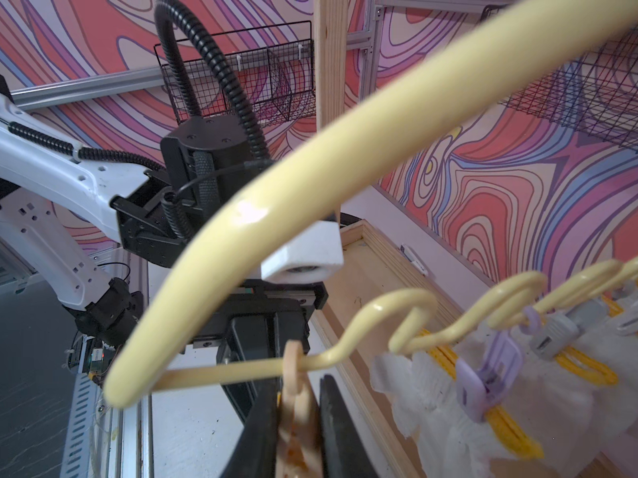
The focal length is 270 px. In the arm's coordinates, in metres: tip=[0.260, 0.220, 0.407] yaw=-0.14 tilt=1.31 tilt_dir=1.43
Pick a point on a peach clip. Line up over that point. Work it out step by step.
Peach clip: at (293, 373)
Spot straight below the gripper: (303, 391)
Error right in the image ~ -0.002 m
Error up in the image ~ -0.004 m
Image right, in the arm's axes = (cos(yaw), sin(yaw)) = (cos(-0.14), sin(-0.14)) = (0.990, -0.140)
Image up, in the arm's axes = (-sin(yaw), cos(yaw)) = (0.140, 0.990)
Move = error right * image right + error up * image up = -0.002 * (0.990, -0.140) + (-0.004) * (0.140, 0.990) = (-0.003, -0.004) m
Goal = tip + move = (0.260, 0.220) + (-0.003, -0.004) = (0.257, 0.216) m
Distance to move = sqrt((-0.003)**2 + (-0.004)**2) = 0.005 m
Already lined up (within 0.02 m)? 0.005 < 0.02, so yes
